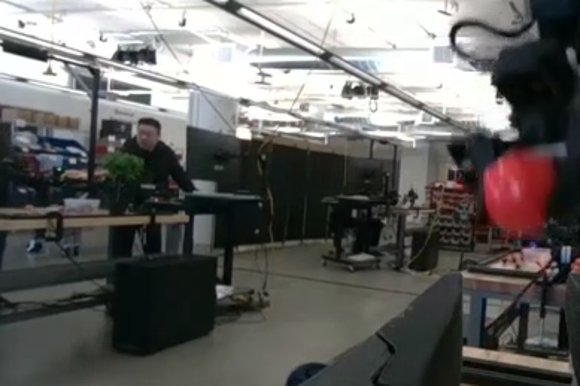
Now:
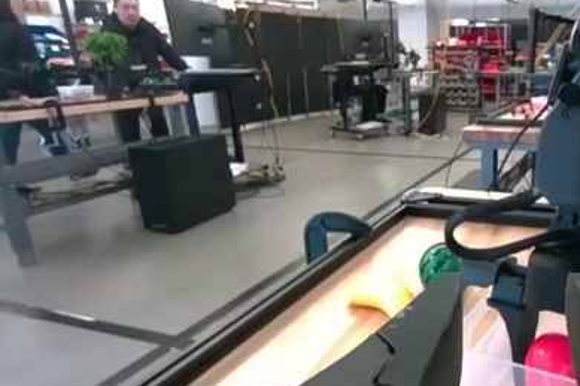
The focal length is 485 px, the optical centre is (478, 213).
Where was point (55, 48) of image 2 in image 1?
[73, 161]
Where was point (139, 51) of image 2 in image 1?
[152, 171]
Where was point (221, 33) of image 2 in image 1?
[233, 162]
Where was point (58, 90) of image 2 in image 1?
[65, 202]
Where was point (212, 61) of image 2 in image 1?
[219, 186]
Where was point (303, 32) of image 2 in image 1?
[310, 164]
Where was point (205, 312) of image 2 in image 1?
out of view
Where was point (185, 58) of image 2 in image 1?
[194, 181]
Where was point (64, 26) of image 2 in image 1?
[88, 141]
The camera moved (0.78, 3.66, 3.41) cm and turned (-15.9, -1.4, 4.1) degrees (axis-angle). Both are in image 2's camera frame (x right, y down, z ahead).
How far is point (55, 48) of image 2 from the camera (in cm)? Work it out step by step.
In image 1: (73, 161)
Lens distortion: too large to triangulate
Depth by eye ≈ 322.6 cm
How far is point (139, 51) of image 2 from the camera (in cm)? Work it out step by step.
In image 1: (152, 171)
Lens distortion: small
Without the rotation = (152, 171) rotated by (15.9, 1.4, -4.1) degrees = (144, 55)
Shift in x = 144 - 139 = 5 px, too small to triangulate
Depth by eye ≈ 320.9 cm
